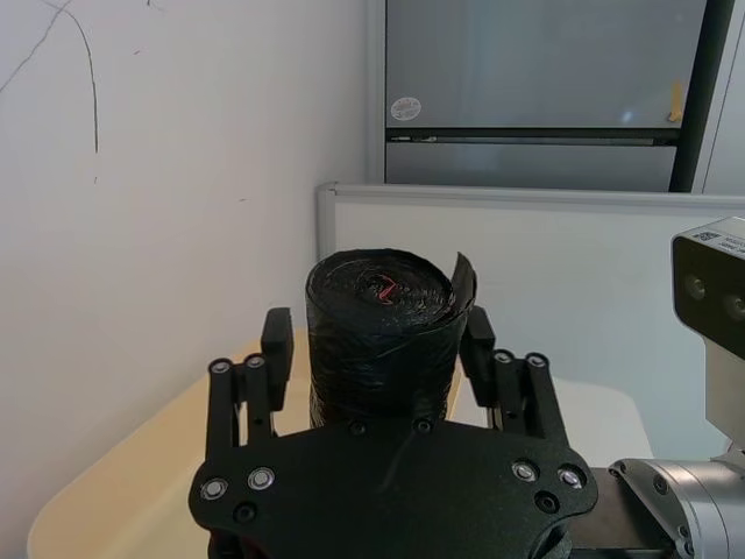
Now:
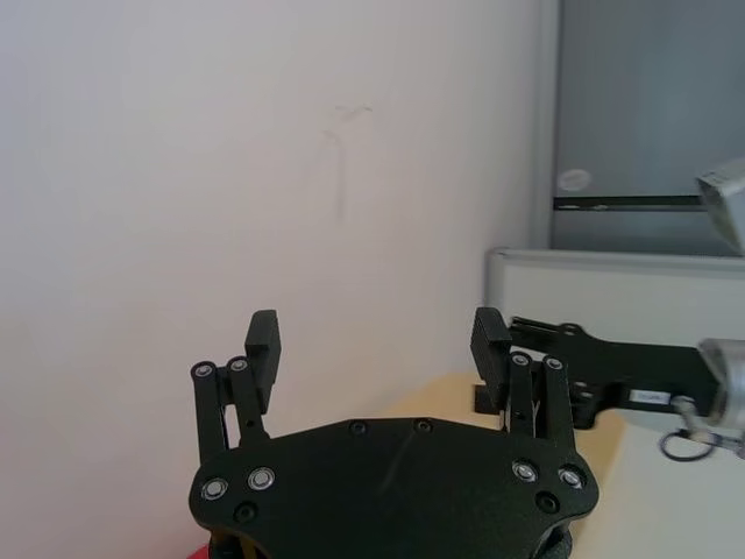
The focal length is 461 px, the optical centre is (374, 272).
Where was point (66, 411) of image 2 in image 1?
out of view
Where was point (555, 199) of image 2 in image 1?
[388, 130]
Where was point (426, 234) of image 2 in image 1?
[237, 165]
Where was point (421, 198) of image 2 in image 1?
[227, 119]
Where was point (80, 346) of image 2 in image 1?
out of view
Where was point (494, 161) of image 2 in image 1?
[319, 80]
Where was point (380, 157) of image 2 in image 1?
[157, 57]
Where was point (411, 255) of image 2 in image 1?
[218, 192]
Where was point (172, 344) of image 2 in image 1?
out of view
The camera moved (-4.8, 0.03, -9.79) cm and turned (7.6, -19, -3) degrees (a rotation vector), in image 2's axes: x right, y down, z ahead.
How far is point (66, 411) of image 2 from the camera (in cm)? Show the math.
In image 1: out of view, so can't triangulate
Depth: about 32.1 cm
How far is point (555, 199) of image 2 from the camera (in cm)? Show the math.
In image 1: (388, 130)
Lens distortion: small
Corrected for the turn = (388, 130) rotated by (-7.6, 19, 3) degrees = (552, 193)
Disparity in y = 193 - 199 = -6 px, too small to triangulate
Depth: about 111.0 cm
